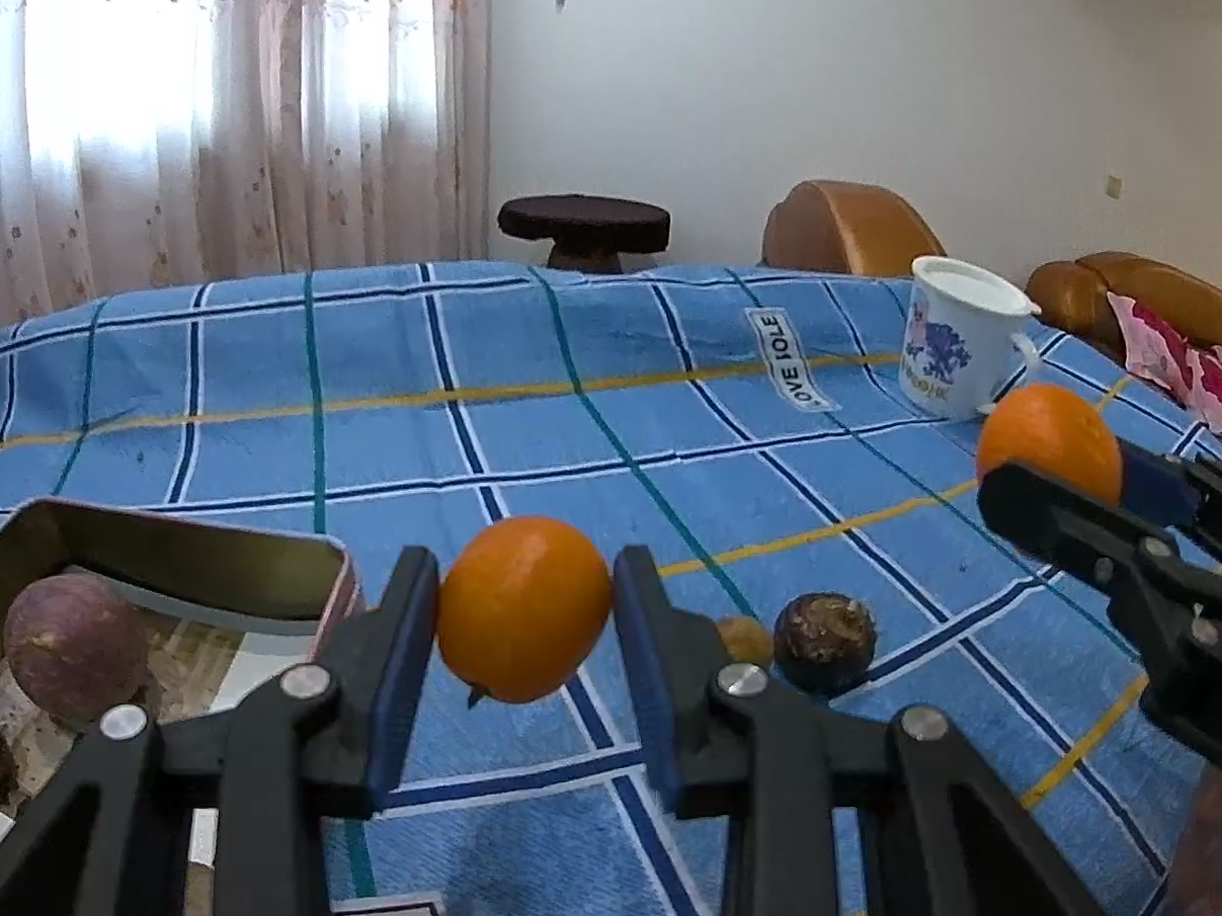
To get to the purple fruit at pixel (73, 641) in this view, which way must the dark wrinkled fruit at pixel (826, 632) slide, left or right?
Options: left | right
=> left
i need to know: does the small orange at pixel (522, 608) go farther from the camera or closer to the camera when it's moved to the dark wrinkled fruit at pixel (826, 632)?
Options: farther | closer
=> farther
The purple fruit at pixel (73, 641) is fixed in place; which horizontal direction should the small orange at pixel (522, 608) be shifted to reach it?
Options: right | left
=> left
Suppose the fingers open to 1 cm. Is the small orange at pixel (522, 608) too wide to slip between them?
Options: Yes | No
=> Yes
